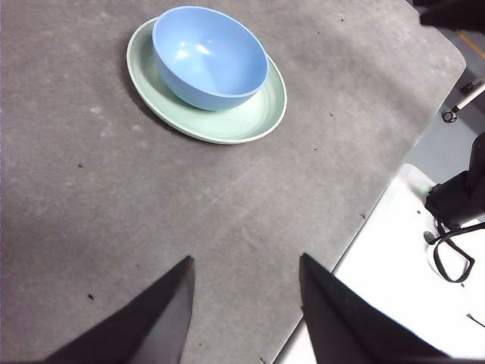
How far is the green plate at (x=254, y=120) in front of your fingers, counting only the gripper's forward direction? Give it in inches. About 13 inches, forward only.
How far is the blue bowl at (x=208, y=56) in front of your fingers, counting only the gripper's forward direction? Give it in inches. About 15 inches, forward only.
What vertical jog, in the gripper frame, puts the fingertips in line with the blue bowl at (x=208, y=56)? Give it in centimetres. The gripper should go 7 centimetres up.
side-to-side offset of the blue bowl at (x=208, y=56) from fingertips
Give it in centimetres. Probably 5 centimetres to the left.
